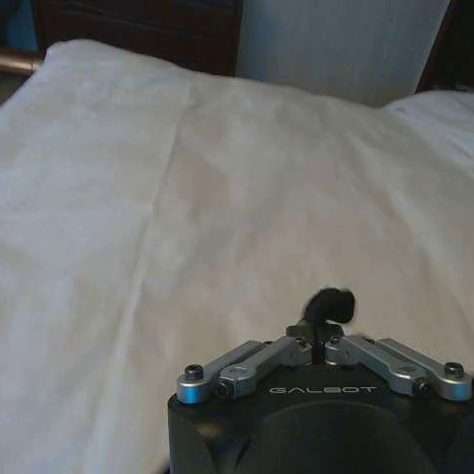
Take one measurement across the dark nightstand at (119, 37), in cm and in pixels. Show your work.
Real span: about 115.3 cm
Endpoints: (38, 37), (238, 37)
Span in the image = 238 - 38 = 200 px
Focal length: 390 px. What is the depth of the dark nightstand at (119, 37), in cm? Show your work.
Depth = focal length * real span / span in the image = 390 * 115.3 / 200 = 224.8 cm
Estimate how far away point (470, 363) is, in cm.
40.3
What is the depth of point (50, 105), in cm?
72.3
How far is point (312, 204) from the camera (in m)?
0.600
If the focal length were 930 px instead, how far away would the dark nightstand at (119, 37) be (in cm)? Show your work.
Depth = focal length * real span / span in the image = 930 * 115.3 / 200 = 536.1 cm
